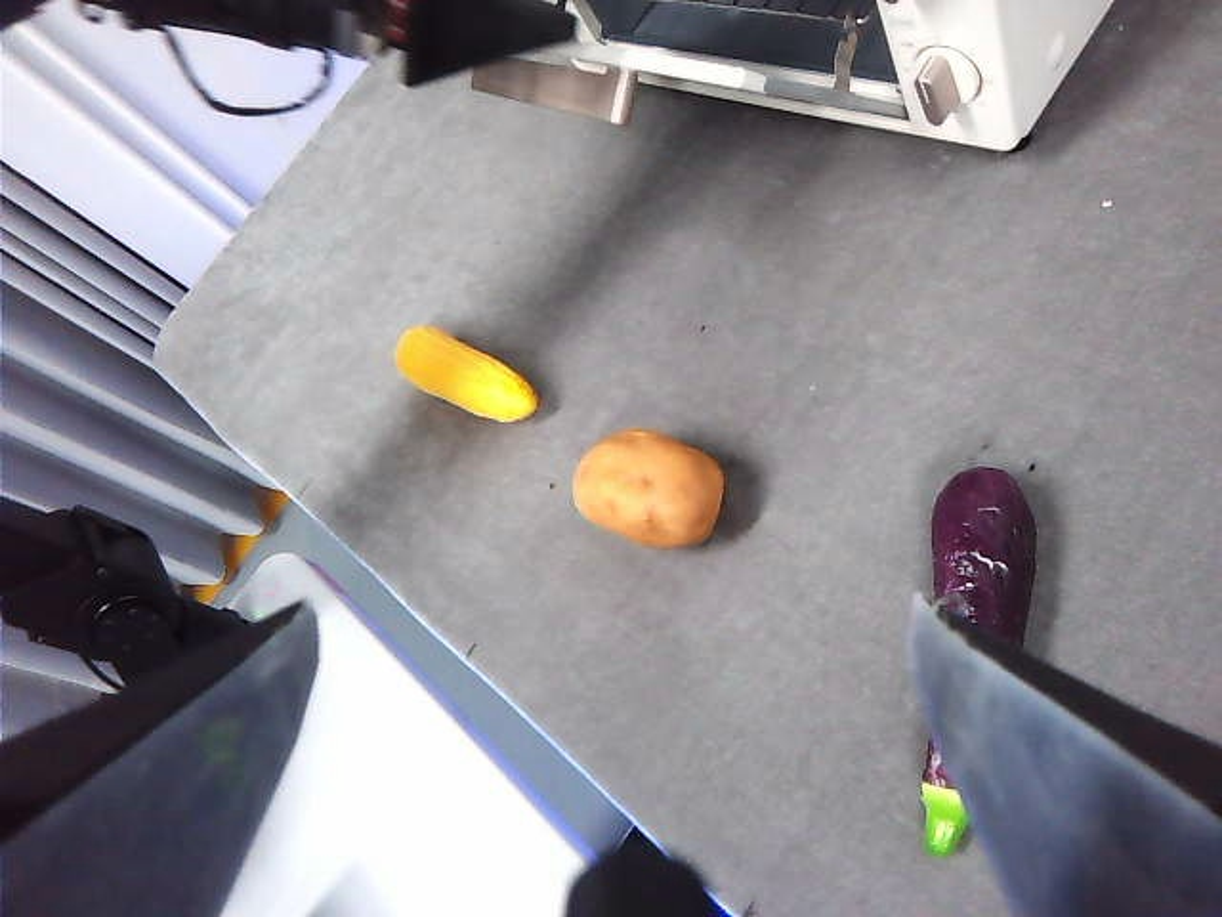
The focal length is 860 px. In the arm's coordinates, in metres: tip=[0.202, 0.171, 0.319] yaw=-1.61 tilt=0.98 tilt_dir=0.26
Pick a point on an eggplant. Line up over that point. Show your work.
Eggplant: pixel (982, 530)
Where the gripper would land: (906, 859)
Error right in the picture ≈ 0.060 m
Error up in the picture ≈ 0.124 m
Picture right, in the arm's axes = (cos(yaw), sin(yaw)) = (cos(-1.61), sin(-1.61)) = (-0.039, -0.999)
Picture up, in the arm's axes = (-sin(yaw), cos(yaw)) = (0.999, -0.039)
Move = error right × picture right + error up × picture up = 0.060 × (-0.039, -0.999) + 0.124 × (0.999, -0.039) = (0.122, -0.065) m
Target = tip + move = (0.202, 0.171) + (0.122, -0.065) = (0.324, 0.106) m
Distance to move = √(0.122² + (-0.065)²) = 0.138 m
Lined up before the move (within 0.02 m)? 0.138 ≥ 0.02, so no
